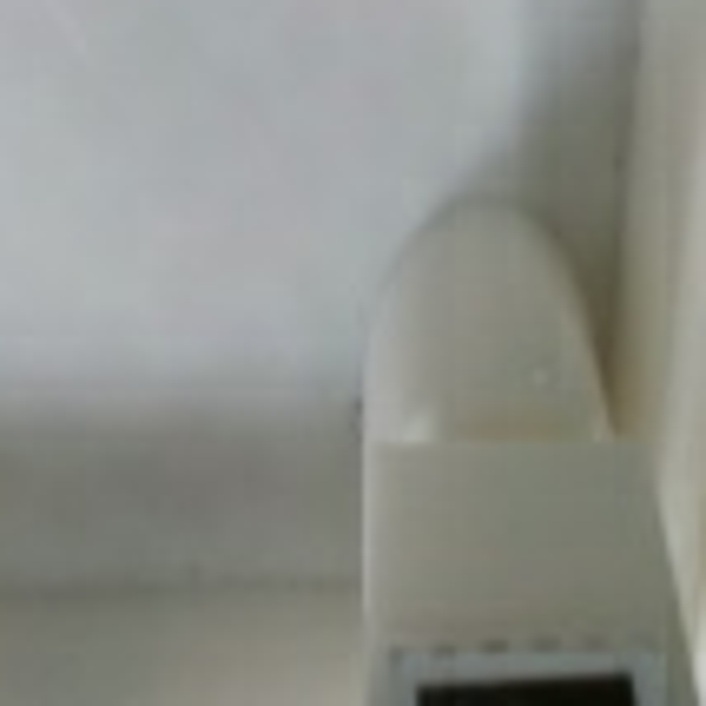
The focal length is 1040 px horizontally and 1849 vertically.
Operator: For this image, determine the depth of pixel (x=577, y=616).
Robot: around 3.9 inches
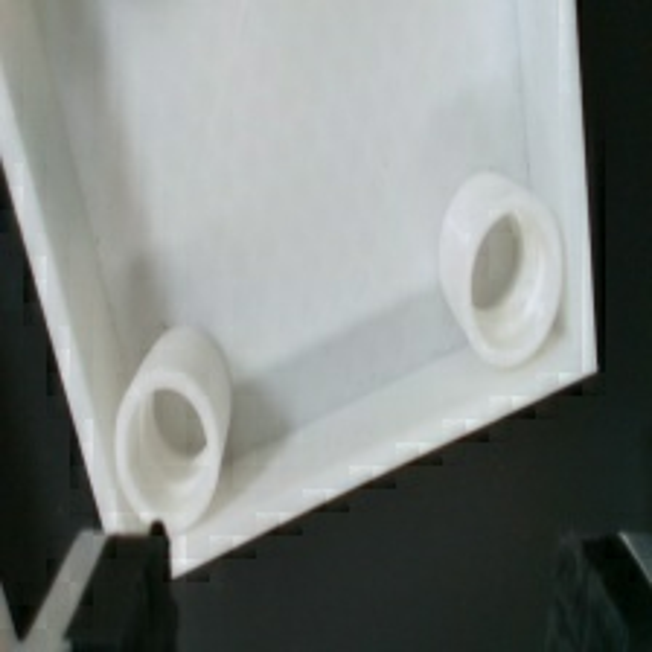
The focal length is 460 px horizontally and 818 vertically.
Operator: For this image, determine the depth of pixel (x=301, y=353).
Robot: around 6.7 inches
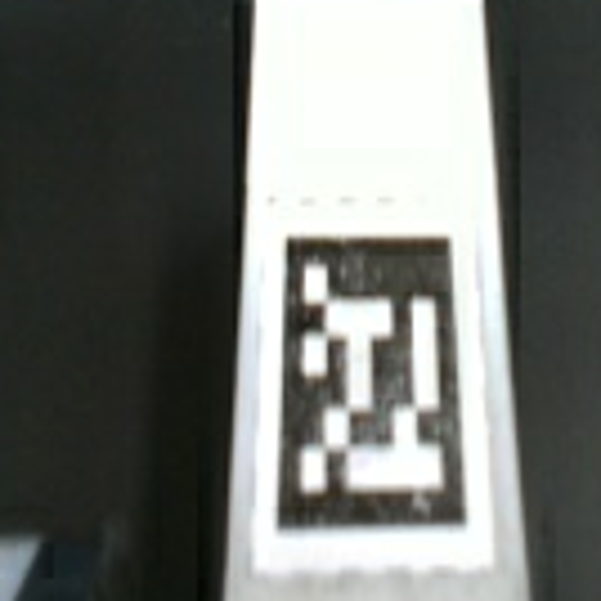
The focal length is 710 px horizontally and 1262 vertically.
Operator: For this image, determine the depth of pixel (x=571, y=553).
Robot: around 4.0 inches
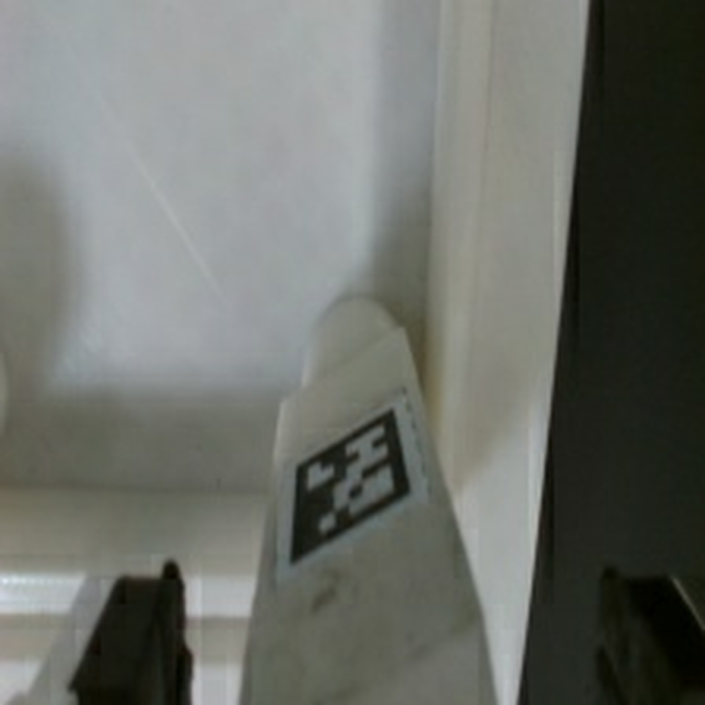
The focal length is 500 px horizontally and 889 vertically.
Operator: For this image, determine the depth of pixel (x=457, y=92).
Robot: around 4.3 inches
